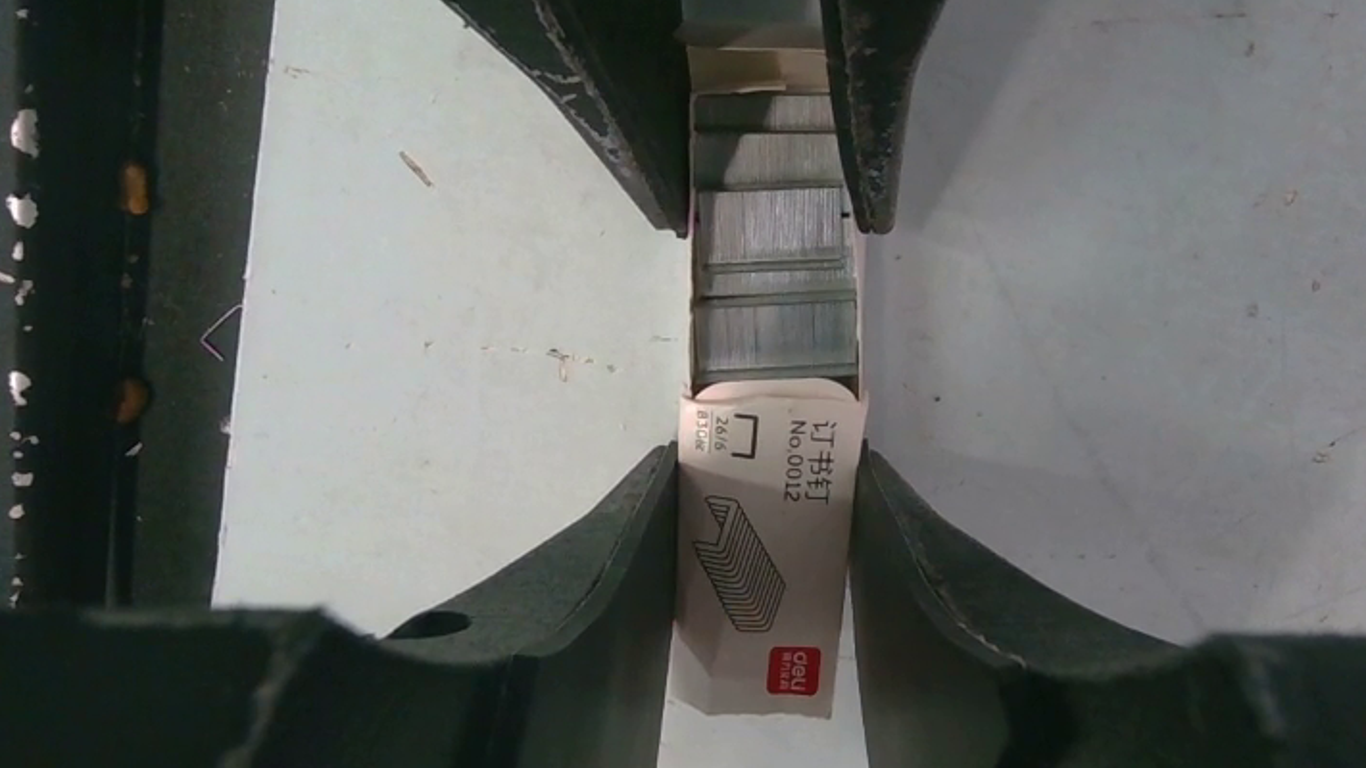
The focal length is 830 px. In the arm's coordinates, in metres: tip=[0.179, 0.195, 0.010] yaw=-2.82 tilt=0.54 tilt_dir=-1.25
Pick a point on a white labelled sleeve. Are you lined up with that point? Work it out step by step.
White labelled sleeve: at (771, 565)
Going straight down, the gripper lands at: (760, 447)
Gap right in the picture ≈ 0.003 m
Gap up in the picture ≈ -0.011 m
Picture right, in the arm's axes = (cos(yaw), sin(yaw)) = (cos(-2.82), sin(-2.82)) = (-0.949, -0.316)
Picture up, in the arm's axes = (-sin(yaw), cos(yaw)) = (0.316, -0.949)
Move = gap right · picture right + gap up · picture up = 0.003 · (-0.949, -0.316) + (-0.011) · (0.316, -0.949) = (-0.006, 0.009) m
Goal = tip + move = (0.179, 0.195) + (-0.006, 0.009) = (0.173, 0.204) m
Length of the move = √((-0.006)² + 0.009²) = 0.011 m
Lined up (within 0.02 m)? 0.011 < 0.02, so yes
